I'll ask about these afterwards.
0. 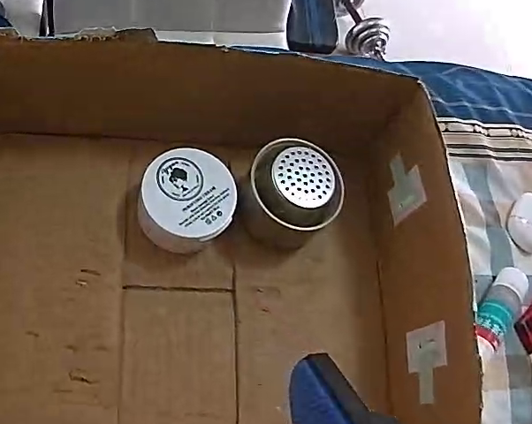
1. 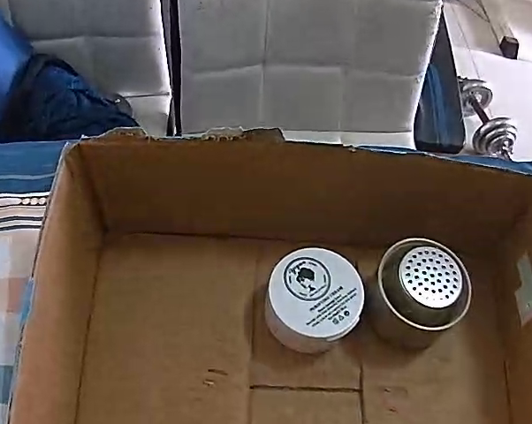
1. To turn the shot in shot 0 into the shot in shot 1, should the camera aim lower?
No
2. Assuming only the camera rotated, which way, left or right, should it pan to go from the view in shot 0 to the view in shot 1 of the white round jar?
Left
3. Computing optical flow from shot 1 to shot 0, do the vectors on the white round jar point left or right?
Left
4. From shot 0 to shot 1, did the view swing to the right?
No
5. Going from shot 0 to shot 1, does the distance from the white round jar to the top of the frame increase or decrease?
Increase
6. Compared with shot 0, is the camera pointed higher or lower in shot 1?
Higher
